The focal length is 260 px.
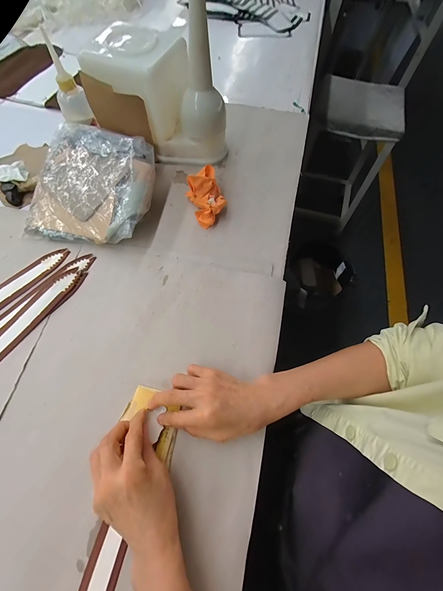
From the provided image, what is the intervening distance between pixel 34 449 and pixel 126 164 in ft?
1.491

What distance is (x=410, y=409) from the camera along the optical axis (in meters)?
0.287

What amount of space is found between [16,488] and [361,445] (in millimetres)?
416

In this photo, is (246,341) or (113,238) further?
(113,238)

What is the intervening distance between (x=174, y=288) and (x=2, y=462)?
0.312 metres

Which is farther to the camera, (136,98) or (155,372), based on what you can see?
(136,98)

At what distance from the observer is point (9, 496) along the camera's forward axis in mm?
310

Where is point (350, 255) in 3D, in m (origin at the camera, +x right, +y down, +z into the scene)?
(0.710, -0.223, 1.413)

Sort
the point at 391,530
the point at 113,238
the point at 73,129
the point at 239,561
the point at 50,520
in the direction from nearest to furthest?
1. the point at 391,530
2. the point at 239,561
3. the point at 50,520
4. the point at 113,238
5. the point at 73,129

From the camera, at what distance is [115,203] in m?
0.432

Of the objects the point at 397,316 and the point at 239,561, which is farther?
the point at 397,316

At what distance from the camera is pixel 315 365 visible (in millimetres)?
344

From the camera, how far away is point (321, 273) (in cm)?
114.7

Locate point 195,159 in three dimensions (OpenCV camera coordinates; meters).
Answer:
(-0.055, -0.285, 0.539)

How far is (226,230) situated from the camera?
0.470 metres

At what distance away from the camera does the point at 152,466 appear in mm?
283

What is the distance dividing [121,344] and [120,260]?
15.0 cm

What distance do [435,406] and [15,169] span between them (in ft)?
2.447

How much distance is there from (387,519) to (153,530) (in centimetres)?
21.1

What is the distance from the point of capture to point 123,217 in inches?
16.72

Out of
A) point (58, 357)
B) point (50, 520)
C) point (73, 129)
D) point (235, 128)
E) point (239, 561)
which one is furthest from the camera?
point (235, 128)

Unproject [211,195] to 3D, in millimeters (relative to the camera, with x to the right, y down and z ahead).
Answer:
(-18, -180, 462)

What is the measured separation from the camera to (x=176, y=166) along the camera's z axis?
54.8 cm
